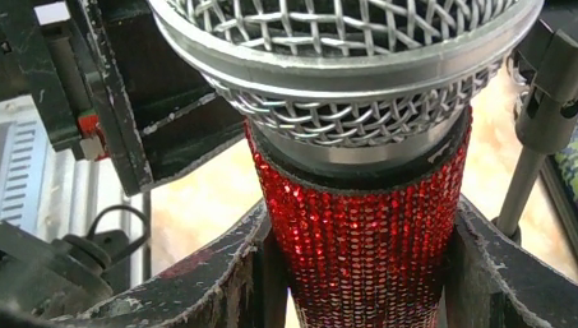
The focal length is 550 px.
The estimated depth of pixel (72, 230) from the camera is 0.51 m.
From the viewpoint of this photo, pixel (310, 5) is 0.06 m away.
The camera is separated from pixel (525, 1) by 0.07 m.
